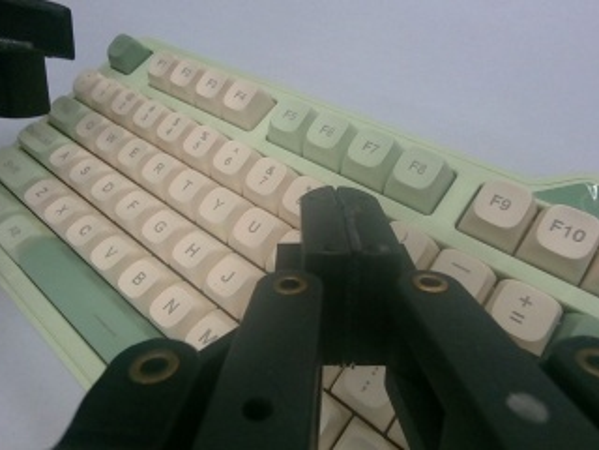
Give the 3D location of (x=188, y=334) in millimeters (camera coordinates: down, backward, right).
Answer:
(35, -129, -35)

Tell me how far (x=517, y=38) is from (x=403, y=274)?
0.201 m

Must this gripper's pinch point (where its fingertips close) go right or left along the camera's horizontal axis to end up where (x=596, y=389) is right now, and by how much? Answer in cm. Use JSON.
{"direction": "right", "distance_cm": 2.8}

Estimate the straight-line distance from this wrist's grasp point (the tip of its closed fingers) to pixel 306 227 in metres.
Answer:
0.025

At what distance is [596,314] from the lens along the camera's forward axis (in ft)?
0.347

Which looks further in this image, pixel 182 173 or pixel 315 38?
pixel 315 38

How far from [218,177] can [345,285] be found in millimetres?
97

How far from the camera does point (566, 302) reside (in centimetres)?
10.9

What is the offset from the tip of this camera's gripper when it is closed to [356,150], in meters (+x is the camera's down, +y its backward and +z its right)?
(-0.033, -0.032, 0.010)

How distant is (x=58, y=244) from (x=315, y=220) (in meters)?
0.126

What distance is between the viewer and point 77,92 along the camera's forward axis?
21.4cm

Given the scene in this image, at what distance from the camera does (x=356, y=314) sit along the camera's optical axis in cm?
8.1

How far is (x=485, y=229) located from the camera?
4.81 inches

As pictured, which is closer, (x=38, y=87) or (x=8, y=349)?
(x=38, y=87)

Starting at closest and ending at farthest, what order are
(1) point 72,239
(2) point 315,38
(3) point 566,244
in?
(3) point 566,244
(1) point 72,239
(2) point 315,38

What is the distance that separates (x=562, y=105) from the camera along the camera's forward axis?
0.607 ft

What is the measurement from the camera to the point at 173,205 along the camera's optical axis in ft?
0.539

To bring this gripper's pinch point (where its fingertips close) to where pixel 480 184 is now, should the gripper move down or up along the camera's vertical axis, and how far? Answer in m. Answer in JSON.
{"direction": "up", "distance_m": 0.020}

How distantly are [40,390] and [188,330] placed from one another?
0.258ft

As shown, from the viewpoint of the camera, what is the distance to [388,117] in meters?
0.205

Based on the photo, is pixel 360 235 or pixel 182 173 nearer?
pixel 360 235

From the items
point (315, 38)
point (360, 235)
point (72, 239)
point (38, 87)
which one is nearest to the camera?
point (360, 235)

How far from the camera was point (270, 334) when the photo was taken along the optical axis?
2.43 inches

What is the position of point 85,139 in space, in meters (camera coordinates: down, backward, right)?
(-0.041, -0.196, -0.103)

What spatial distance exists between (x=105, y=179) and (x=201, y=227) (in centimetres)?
5.4

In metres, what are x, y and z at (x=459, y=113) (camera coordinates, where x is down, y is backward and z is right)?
(-0.054, -0.196, 0.078)
